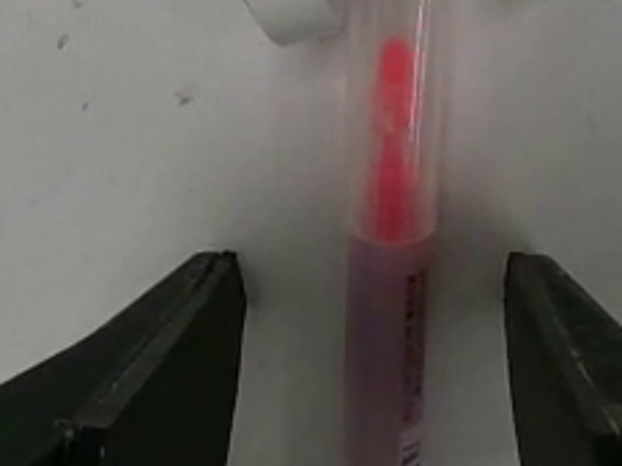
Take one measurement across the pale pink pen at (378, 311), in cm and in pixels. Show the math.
Actual size ≈ 1.1 cm
Endpoints: (346, 310), (425, 313)
Size in pixels = sqrt((425 - 346)^2 + (313 - 310)^2) = 79 px
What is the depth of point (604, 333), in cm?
10.8
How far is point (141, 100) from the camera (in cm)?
13.8
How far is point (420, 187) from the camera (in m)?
0.139
